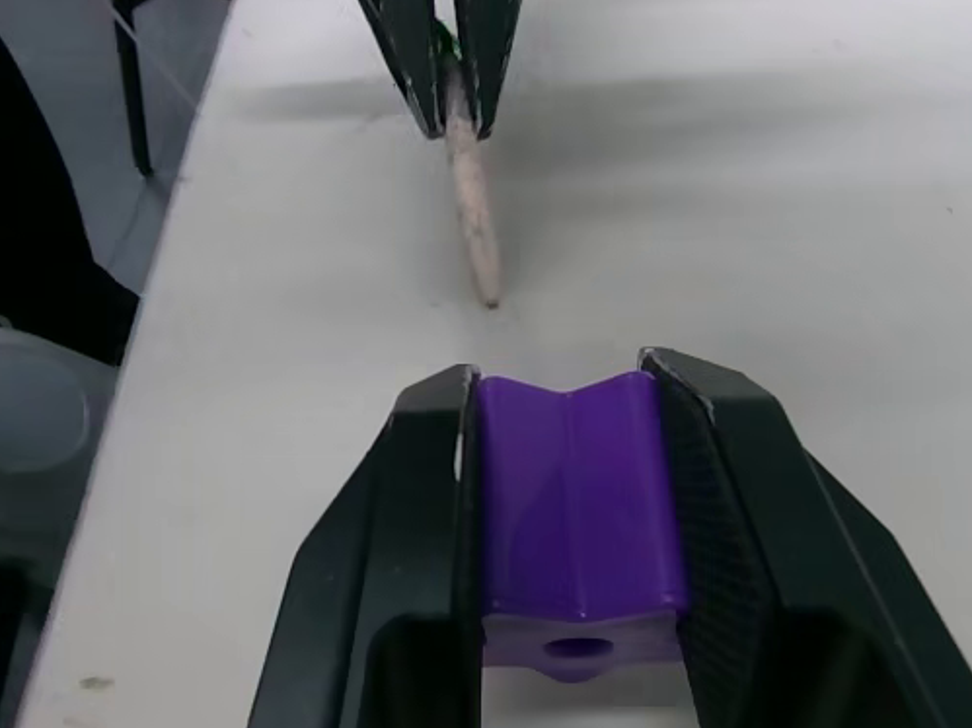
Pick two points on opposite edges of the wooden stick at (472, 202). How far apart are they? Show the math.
Real span ≈ 4.4 cm
Edges: (447, 57), (491, 306)
Span in pixels = √((491 - 447)² + (306 - 57)²) = 253 px
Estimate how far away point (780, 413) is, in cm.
7.5
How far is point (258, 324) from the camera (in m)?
0.152
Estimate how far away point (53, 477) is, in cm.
30.0
